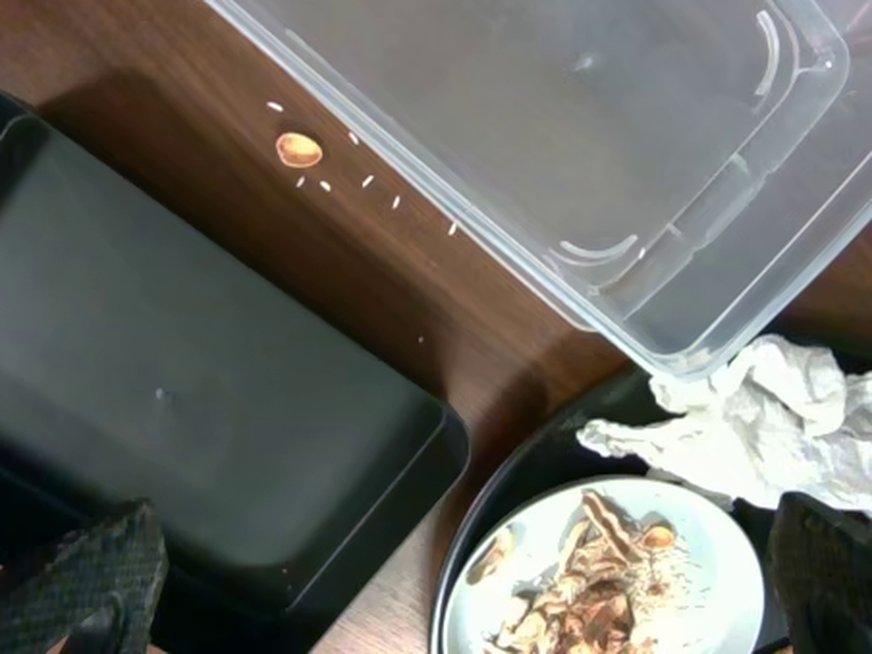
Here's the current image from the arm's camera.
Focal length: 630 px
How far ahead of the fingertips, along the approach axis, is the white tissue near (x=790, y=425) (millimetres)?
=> 187 millimetres
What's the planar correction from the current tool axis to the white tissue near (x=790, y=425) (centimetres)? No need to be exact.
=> right: 16 centimetres, down: 12 centimetres
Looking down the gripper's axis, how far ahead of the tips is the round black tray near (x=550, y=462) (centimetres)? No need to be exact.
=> 20 centimetres
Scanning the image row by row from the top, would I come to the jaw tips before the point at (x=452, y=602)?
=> yes
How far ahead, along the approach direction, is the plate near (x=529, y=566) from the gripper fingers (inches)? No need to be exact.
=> 7 inches
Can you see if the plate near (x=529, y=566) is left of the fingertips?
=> no
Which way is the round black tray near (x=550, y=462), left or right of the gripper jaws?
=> right
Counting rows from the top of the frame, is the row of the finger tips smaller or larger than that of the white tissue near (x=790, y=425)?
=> larger
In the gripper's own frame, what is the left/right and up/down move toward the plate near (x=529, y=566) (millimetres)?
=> right: 33 millimetres, down: 216 millimetres
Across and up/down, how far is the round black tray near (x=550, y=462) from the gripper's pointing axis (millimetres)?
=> right: 43 millimetres, down: 155 millimetres
